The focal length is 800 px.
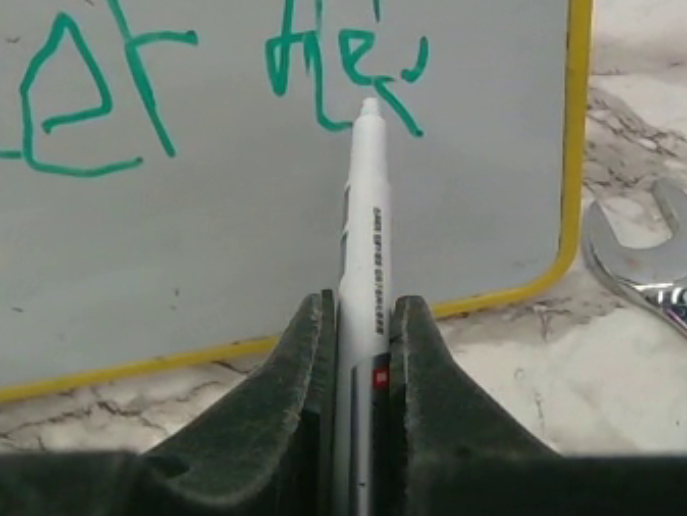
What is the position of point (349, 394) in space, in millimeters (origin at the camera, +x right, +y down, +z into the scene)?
(1, 20, 118)

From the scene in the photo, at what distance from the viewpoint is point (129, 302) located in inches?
9.42

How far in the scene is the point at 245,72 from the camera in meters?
0.19

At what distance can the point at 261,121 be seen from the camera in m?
0.20

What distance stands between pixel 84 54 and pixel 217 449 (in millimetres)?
128

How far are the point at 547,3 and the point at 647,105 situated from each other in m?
0.13

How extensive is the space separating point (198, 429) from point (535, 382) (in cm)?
18.9

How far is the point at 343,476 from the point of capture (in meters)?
0.10

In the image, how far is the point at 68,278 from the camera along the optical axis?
0.754 feet

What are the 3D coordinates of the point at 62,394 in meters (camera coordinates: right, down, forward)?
(-0.095, 0.046, 0.281)

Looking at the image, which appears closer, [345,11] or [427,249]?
[345,11]

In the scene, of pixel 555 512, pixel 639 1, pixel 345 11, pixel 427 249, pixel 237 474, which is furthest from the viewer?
pixel 639 1

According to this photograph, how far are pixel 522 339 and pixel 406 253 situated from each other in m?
0.06

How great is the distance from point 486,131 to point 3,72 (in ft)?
0.39

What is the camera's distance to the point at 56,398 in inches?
11.06

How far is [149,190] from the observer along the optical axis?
0.698 ft

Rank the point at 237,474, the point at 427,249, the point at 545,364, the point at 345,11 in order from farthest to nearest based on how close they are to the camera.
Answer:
1. the point at 545,364
2. the point at 427,249
3. the point at 345,11
4. the point at 237,474

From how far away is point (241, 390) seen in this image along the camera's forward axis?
103 mm

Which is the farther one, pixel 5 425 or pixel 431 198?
pixel 5 425

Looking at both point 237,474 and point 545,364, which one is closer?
point 237,474

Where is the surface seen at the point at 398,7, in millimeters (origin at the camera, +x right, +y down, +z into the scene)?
(13, -59, 184)

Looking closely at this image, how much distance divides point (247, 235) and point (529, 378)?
0.345ft

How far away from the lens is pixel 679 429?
9.79 inches
